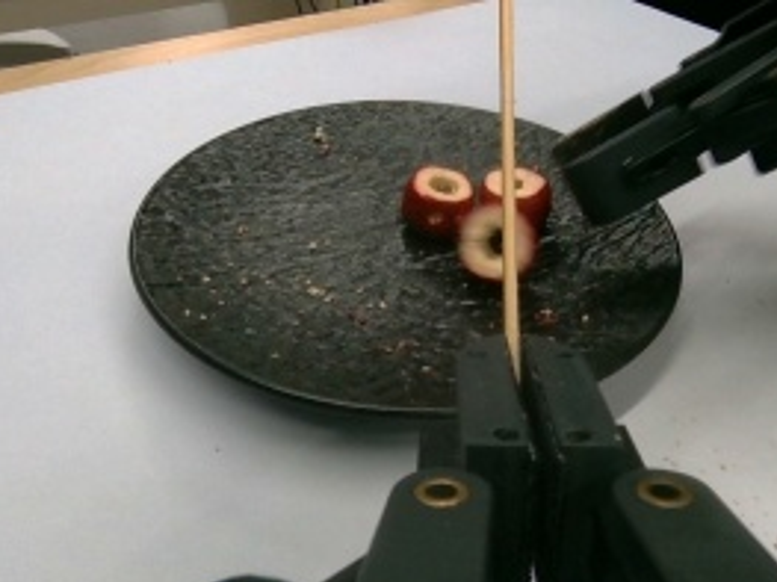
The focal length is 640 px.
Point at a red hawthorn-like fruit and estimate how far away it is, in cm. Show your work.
Position in the image: (438, 199)
Opposite edges: (405, 190), (469, 212)
Size in the image = √((469 - 405)² + (212 - 190)²) = 68 px
Physical size ≈ 2.7 cm
Distance = focal length · physical size / size in the image = 640 · 2.7 / 68 = 25.4 cm
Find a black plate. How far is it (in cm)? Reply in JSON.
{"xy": [320, 302], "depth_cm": 23.0}
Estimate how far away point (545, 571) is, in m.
0.08
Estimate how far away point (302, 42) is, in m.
0.43
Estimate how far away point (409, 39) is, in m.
0.46
